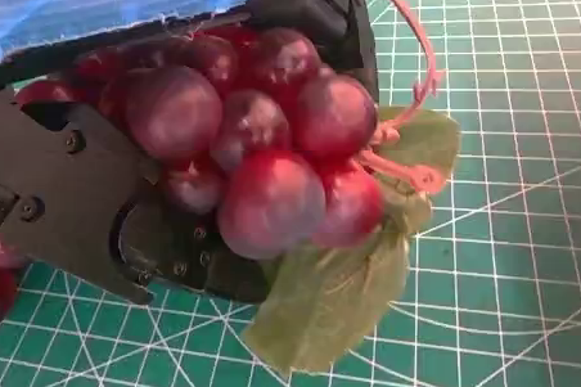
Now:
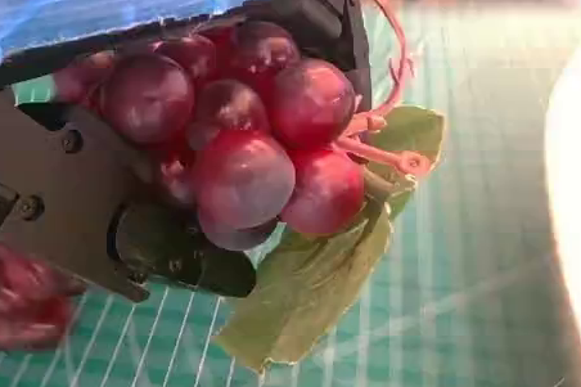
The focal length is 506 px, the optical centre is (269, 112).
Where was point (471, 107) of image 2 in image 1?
[507, 6]
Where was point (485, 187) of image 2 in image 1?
[524, 91]
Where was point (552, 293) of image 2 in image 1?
out of view
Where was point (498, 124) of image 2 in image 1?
[540, 22]
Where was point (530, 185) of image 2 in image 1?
[579, 87]
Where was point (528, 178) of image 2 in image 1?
[577, 79]
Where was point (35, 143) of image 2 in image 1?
on the gripper
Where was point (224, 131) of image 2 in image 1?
moved
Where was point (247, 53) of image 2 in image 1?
moved
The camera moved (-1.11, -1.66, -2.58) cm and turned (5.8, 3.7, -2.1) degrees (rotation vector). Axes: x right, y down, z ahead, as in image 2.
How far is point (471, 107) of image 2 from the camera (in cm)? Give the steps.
Same point in image 1: (507, 6)
Lens distortion: small
Corrected for the turn = (507, 6) rotated by (-5.8, -3.7, 2.1) degrees = (468, 68)
Shift in y = 68 - 107 = -39 px
Pixels from centre = 68 - 112 = -44 px
Depth = (focal length * move down - pixels from centre * move ahead) / shift = (506 * (-1.66) - (-44) * (-2.58)) / (-39) = (-839.96 - 113.52) / (-39) = -953.48 / (-39) = 24.4 cm
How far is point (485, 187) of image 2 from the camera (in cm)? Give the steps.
Same point in image 1: (524, 91)
Lens distortion: small
Corrected for the turn = (524, 91) rotated by (-5.8, -3.7, 2.1) degrees = (484, 151)
Shift in y = 151 - 187 = -36 px
Pixels from centre = 151 - 112 = 39 px
Depth = (focal length * move down - pixels from centre * move ahead) / shift = (506 * (-1.66) - 39 * (-2.58)) / (-36) = (-839.96 - (-100.62)) / (-36) = -739.34 / (-36) = 20.5 cm
